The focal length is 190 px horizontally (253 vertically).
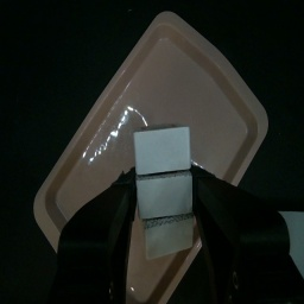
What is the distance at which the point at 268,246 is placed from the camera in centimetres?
5.6

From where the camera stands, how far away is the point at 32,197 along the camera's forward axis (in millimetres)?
187

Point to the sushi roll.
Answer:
(163, 178)

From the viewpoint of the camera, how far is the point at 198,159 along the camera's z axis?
0.180 meters
